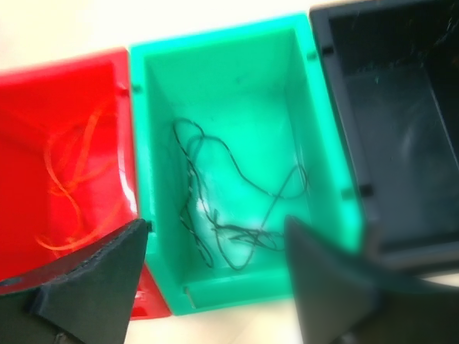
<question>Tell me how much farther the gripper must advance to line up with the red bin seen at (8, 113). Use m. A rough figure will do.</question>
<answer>roughly 0.10 meters</answer>
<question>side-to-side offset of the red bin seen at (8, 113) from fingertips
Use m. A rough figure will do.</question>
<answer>0.15 meters left</answer>
